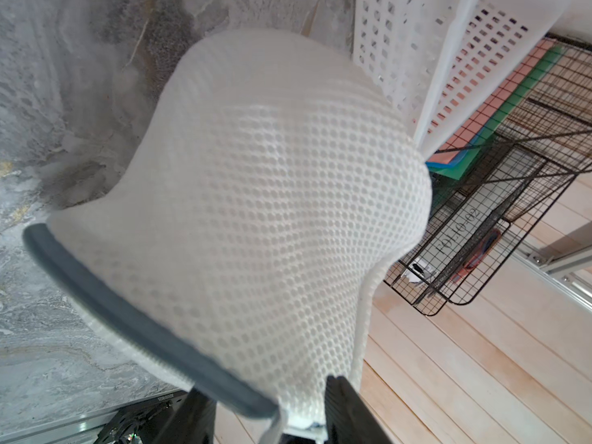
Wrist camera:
(1) In three-dimensional space, how far apart are pixel (x=58, y=141) and pixel (x=534, y=81)?
A) 0.33 m
B) 0.49 m
Solution: B
(2) What distance is pixel (x=534, y=81) from the camera at?
A) 0.37 m
B) 0.71 m
Solution: A
(3) From the camera's point of view, which is nearer: pixel (x=527, y=32) or pixel (x=552, y=285)?
A) pixel (x=552, y=285)
B) pixel (x=527, y=32)
Solution: B
(4) Estimate the camera's range to pixel (x=423, y=381).
A) 0.68 m
B) 0.37 m
Solution: A
(5) So how far is pixel (x=552, y=285) from pixel (x=110, y=84)?
A) 0.13 m
B) 0.25 m
C) 0.92 m
D) 0.48 m
Solution: C
(6) Estimate the camera's range to pixel (x=110, y=84).
A) 0.14 m
B) 0.21 m
Solution: A
(7) Pixel (x=371, y=38) and pixel (x=58, y=141): which of them is farther from the lens?
A) pixel (x=371, y=38)
B) pixel (x=58, y=141)
Solution: A
